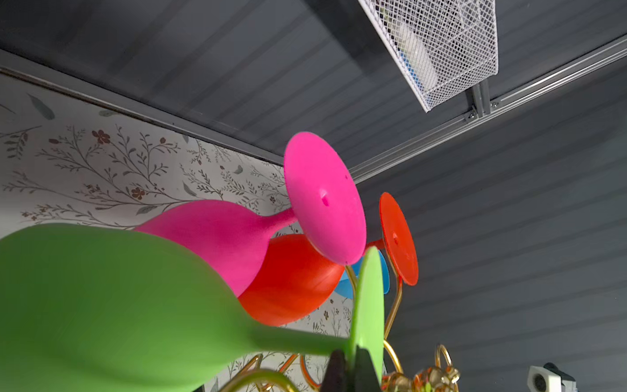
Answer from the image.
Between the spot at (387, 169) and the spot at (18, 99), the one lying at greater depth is the spot at (387, 169).
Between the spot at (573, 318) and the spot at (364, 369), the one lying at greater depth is the spot at (573, 318).
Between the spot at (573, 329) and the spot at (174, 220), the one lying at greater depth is the spot at (573, 329).
